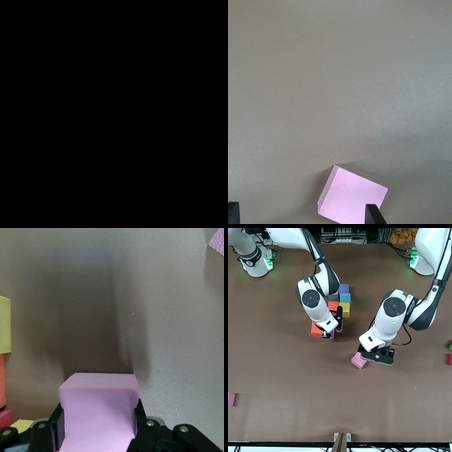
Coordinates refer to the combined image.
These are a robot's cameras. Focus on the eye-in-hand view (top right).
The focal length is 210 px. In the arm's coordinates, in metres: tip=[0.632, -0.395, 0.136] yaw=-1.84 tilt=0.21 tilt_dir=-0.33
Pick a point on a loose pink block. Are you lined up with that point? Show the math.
Loose pink block: at (350, 199)
Going straight down, the gripper lands at: (308, 189)
Offset right in the image ~ 0.050 m
Offset up in the image ~ -0.005 m
Image right, in the arm's axes = (cos(yaw), sin(yaw)) = (cos(-1.84), sin(-1.84)) = (-0.266, -0.964)
Image up, in the arm's axes = (-sin(yaw), cos(yaw)) = (0.964, -0.266)
Move = offset right * image right + offset up * image up = 0.050 * (-0.266, -0.964) + (-0.005) * (0.964, -0.266) = (-0.018, -0.047) m
New position = tip + move = (0.632, -0.395) + (-0.018, -0.047) = (0.614, -0.442) m
Length of the move = sqrt((-0.018)**2 + (-0.047)**2) = 0.050 m
Lined up (within 0.02 m)? 0.050 >= 0.02, so no
